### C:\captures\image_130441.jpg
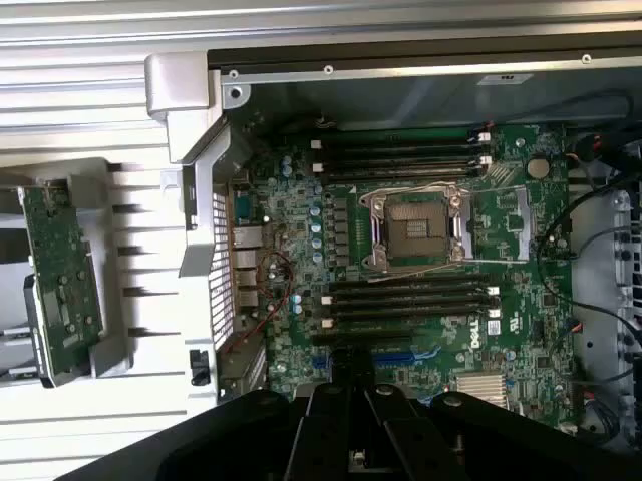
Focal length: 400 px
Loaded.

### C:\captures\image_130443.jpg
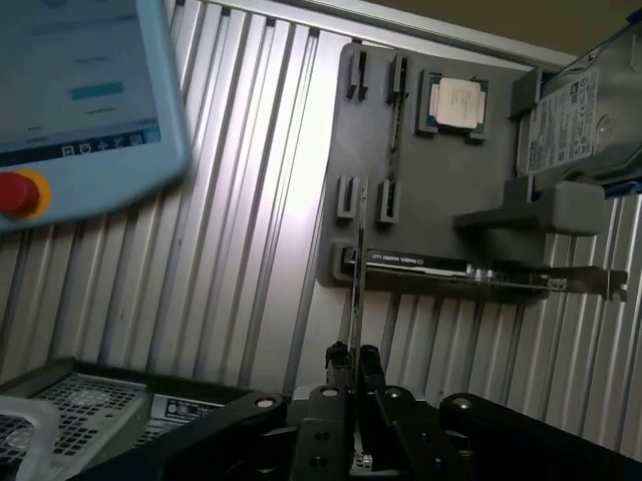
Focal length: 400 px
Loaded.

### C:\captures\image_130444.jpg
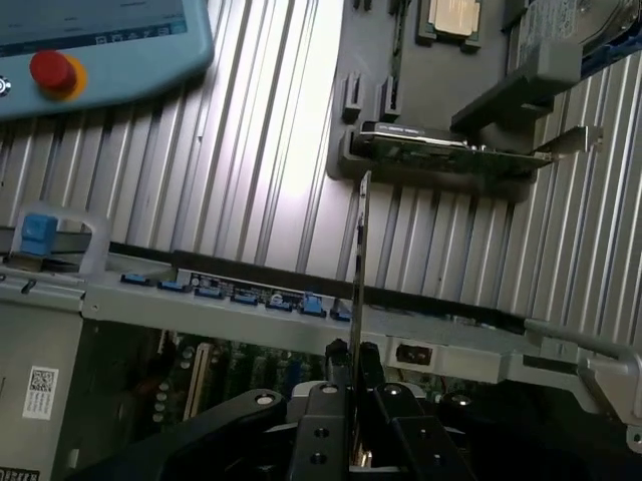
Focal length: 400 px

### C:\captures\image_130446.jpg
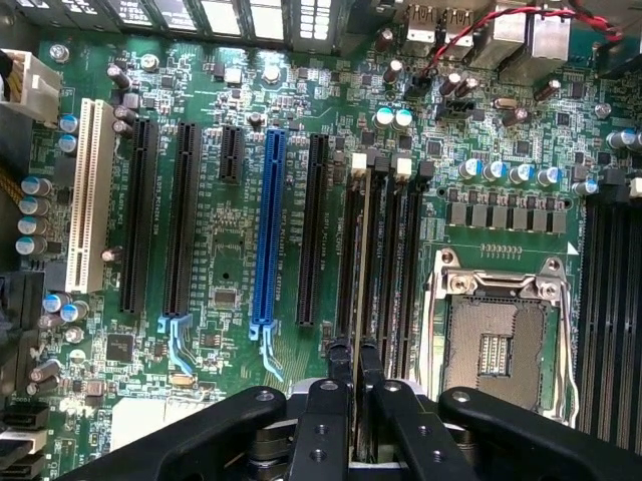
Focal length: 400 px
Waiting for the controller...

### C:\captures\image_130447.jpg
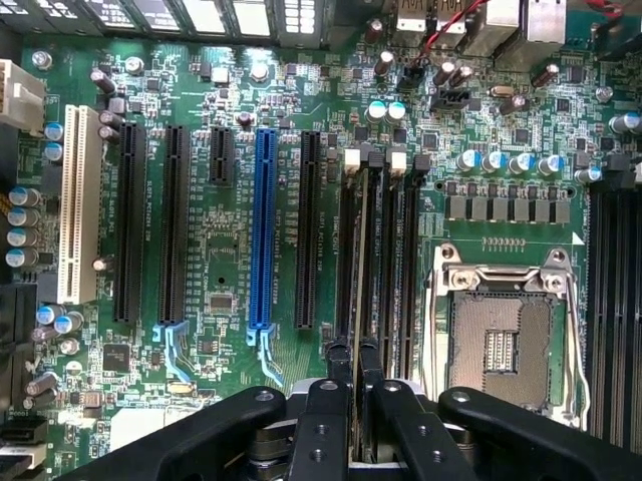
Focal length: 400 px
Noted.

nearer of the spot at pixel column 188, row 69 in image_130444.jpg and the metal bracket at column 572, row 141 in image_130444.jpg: metal bracket at column 572, row 141 in image_130444.jpg
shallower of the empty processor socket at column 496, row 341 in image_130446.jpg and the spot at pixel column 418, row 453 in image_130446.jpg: spot at pixel column 418, row 453 in image_130446.jpg
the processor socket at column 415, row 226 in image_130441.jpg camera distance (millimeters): 358
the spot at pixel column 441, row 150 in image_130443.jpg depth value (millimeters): 351
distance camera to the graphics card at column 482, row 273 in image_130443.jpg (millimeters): 280
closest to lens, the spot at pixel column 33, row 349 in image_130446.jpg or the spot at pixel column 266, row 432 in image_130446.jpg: spot at pixel column 266, row 432 in image_130446.jpg
